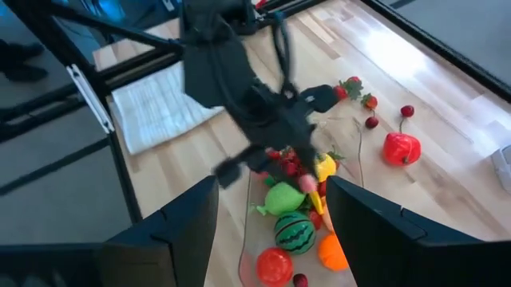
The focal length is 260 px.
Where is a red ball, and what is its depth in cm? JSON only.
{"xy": [274, 259], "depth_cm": 36.9}
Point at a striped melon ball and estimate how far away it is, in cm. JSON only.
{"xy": [295, 231], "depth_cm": 36.7}
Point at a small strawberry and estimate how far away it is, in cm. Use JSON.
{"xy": [370, 102], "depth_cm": 53.0}
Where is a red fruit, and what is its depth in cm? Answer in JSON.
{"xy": [407, 110], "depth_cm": 50.7}
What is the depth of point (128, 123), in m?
0.548
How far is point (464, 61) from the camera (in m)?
0.560
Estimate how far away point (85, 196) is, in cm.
144.3
